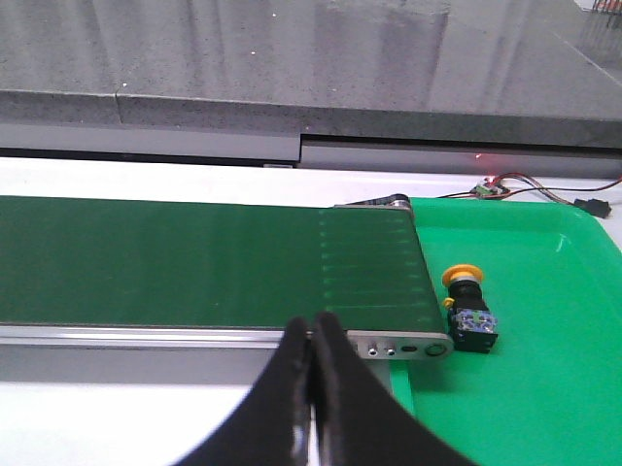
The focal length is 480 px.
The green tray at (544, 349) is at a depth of 42.9 cm.
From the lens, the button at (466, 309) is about 42.1 cm away.
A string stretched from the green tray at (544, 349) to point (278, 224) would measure 26.2 cm.
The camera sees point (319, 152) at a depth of 63.1 cm.
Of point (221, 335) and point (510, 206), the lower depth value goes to point (221, 335).
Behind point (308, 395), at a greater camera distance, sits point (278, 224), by 35.4 cm.
